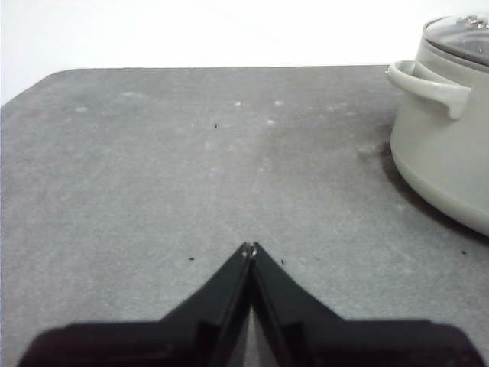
In the direction the gripper is pointing, how far off is the pot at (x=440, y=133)?
(1) 6.1 inches
(2) 3.1 inches
Answer:
(1) 6.1 inches
To center the pot on the gripper's axis, what sideways and vertical motion is required?
(1) 5.9 inches to the left / 0.5 inches up
(2) 5.9 inches to the right / 0.5 inches up
Answer:
(2) 5.9 inches to the right / 0.5 inches up
